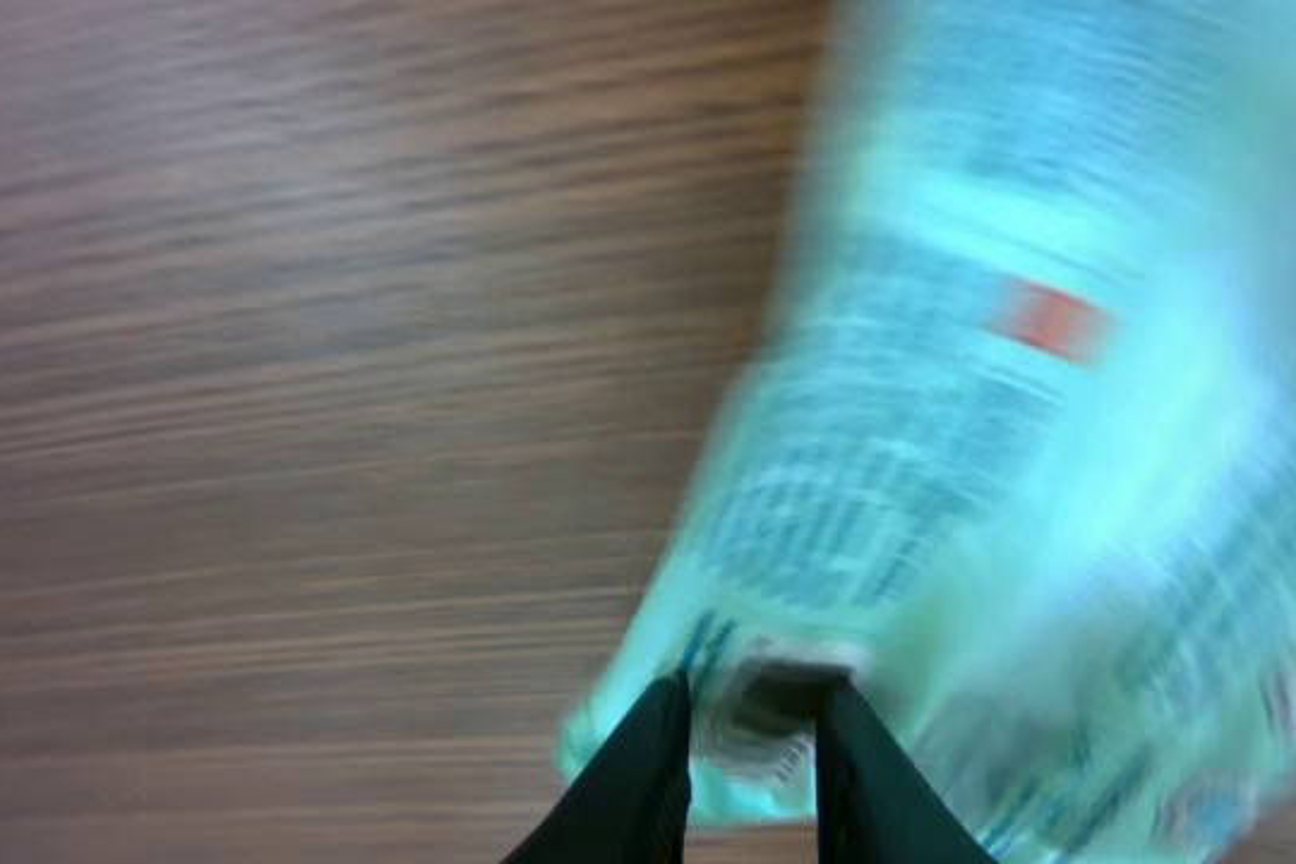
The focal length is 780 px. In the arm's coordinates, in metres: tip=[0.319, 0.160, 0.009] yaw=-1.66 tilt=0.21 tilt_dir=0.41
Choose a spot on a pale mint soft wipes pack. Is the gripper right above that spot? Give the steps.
Pale mint soft wipes pack: at (1122, 435)
Spot straight below the gripper: (764, 645)
Offset right in the image ≈ 0.046 m
Offset up in the image ≈ 0.031 m
Image right, in the arm's axes = (cos(yaw), sin(yaw)) = (cos(-1.66), sin(-1.66)) = (-0.089, -0.996)
Image up, in the arm's axes = (-sin(yaw), cos(yaw)) = (0.996, -0.089)
Move = offset right × image right + offset up × image up = 0.046 × (-0.089, -0.996) + 0.031 × (0.996, -0.089) = (0.027, -0.049) m
Target = tip + move = (0.319, 0.160) + (0.027, -0.049) = (0.346, 0.111) m
Distance to move = √(0.027² + (-0.049)²) = 0.056 m
Lined up (within 0.02 m)? 0.056 ≥ 0.02, so no
